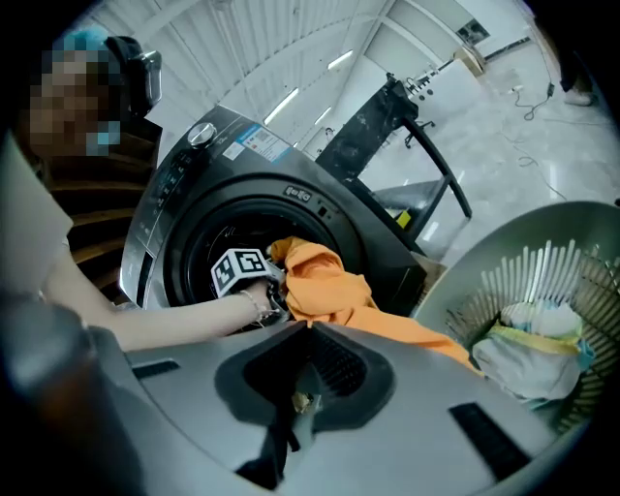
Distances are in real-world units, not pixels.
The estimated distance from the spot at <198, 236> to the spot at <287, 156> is 25.9 cm.
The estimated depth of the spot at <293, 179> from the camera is 28.8 cm.
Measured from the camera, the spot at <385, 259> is 37.0 cm away.
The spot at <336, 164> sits 44.5 cm from the camera.
